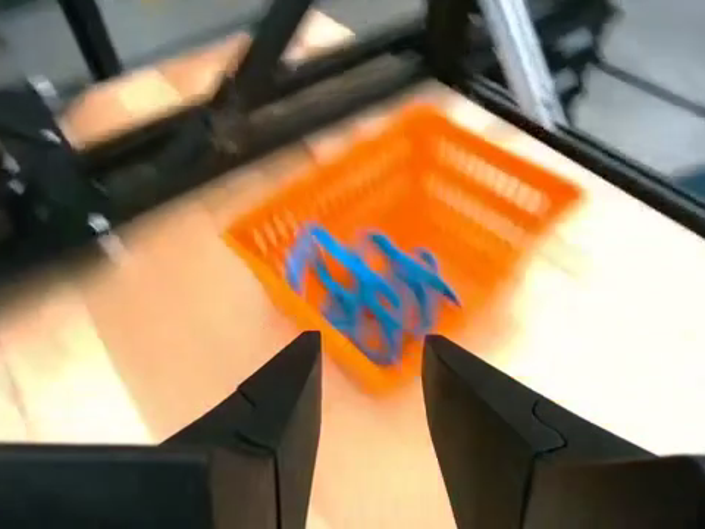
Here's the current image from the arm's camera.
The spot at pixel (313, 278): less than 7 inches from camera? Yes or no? no
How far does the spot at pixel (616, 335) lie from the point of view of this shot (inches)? The camera sees the spot at pixel (616, 335) at a depth of 9.2 inches.
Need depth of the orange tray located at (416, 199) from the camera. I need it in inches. From the viewpoint of this photo, the orange tray located at (416, 199) is 11.5 inches away.
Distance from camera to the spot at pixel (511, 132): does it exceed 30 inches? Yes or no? no
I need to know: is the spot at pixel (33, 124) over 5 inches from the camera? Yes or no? yes
